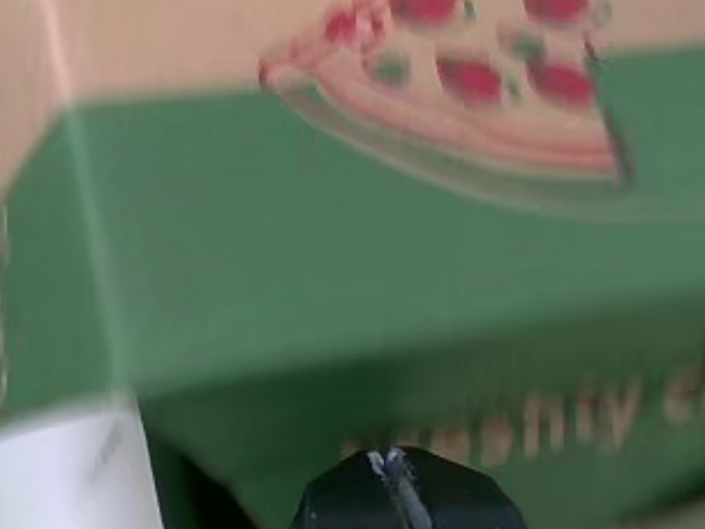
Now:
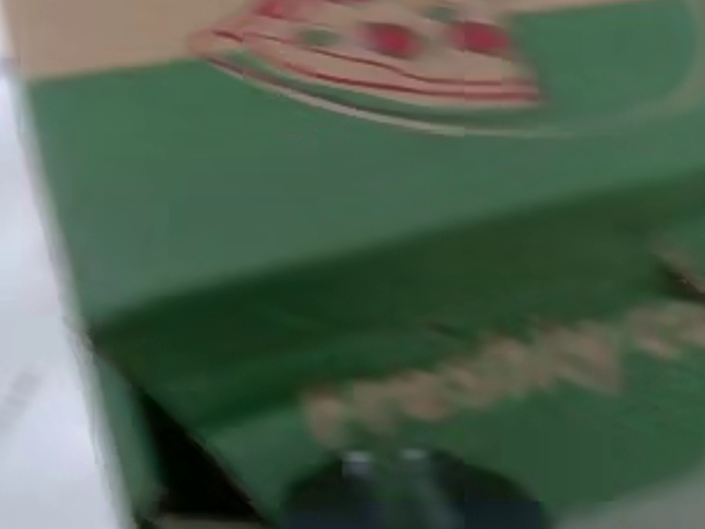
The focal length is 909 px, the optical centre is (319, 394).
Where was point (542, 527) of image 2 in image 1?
on the gripper
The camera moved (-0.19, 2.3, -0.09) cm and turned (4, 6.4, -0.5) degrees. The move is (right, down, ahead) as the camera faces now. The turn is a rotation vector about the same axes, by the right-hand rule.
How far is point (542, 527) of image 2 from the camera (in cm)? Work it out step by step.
Same point in image 1: it moves with the camera, so can't triangulate
Estimated depth ≈ 8.5 cm
